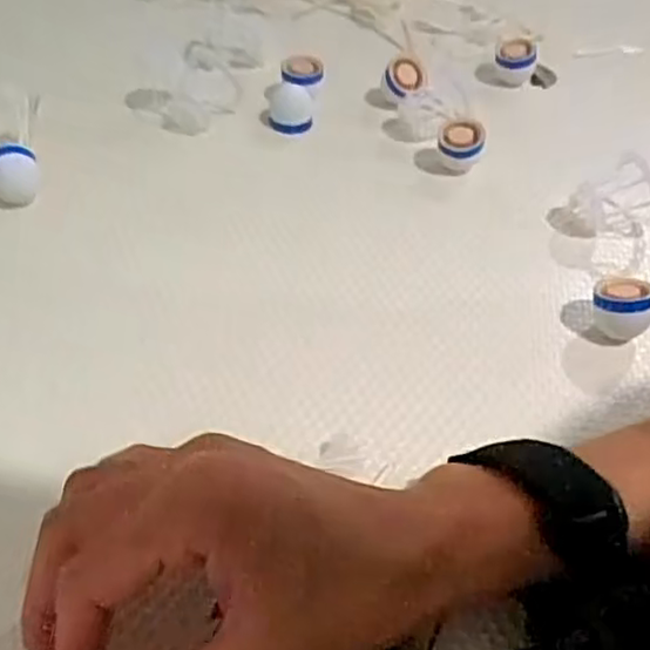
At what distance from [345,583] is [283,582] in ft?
0.062

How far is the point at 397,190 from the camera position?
457mm

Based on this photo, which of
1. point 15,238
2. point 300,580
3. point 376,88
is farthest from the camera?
point 376,88

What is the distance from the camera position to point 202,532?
0.771 ft

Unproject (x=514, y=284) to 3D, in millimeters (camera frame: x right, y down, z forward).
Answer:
(106, -23, 438)

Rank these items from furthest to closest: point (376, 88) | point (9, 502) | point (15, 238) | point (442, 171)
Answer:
point (376, 88), point (442, 171), point (15, 238), point (9, 502)

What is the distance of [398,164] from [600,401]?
19.8cm

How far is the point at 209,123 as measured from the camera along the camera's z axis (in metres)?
0.481

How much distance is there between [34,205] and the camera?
422mm

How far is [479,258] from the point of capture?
0.447 metres

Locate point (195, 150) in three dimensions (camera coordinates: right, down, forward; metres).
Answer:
(-0.078, -0.105, 0.474)

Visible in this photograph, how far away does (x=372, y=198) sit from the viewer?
459 millimetres

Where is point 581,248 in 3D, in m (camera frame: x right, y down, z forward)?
(0.134, -0.040, 0.412)

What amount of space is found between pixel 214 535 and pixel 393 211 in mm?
267

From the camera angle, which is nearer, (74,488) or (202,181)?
(74,488)

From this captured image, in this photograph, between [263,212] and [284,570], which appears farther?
[263,212]

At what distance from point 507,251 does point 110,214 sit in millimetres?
224

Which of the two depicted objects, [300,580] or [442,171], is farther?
[442,171]

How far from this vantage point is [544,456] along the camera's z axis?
0.259 m

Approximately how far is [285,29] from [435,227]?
21.9cm

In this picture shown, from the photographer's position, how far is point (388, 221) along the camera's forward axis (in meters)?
0.457

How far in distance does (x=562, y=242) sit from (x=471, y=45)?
8.78 inches

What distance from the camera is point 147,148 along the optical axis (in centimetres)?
46.8
